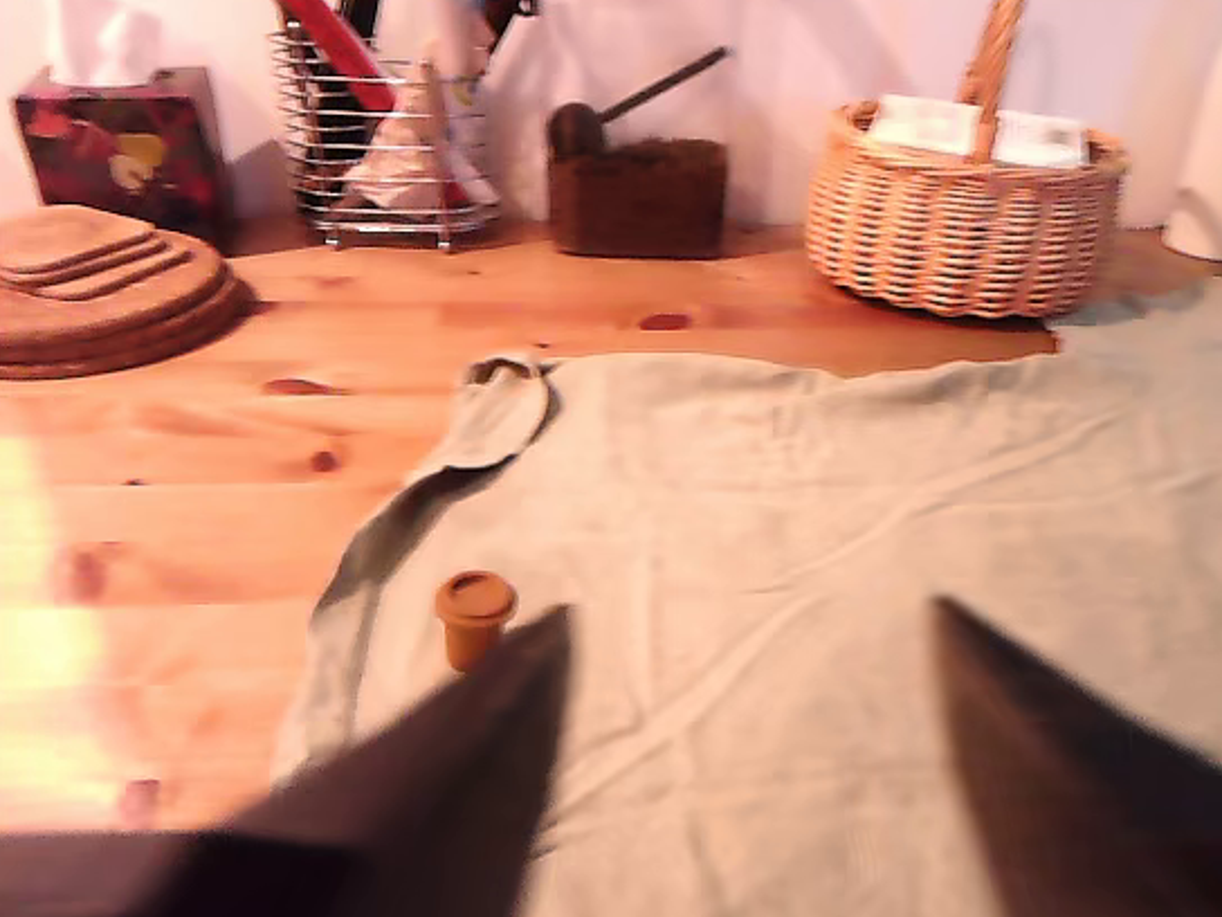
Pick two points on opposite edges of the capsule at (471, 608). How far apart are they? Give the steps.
Actual size ≈ 3.6 cm
Edge pixels: (445, 658), (491, 573)
Size in the image = √((491 - 445)² + (658 - 573)²) = 97 px
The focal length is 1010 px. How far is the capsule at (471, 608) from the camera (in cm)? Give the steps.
Depth = focal length · actual size / size in the image = 1010 · 3.6 / 97 = 37.5 cm
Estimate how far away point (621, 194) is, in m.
0.775
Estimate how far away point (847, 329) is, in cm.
70.2
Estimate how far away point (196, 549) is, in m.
0.456
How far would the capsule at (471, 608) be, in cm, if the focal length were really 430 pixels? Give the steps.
Depth = focal length · actual size / size in the image = 430 · 3.6 / 97 = 16.0 cm
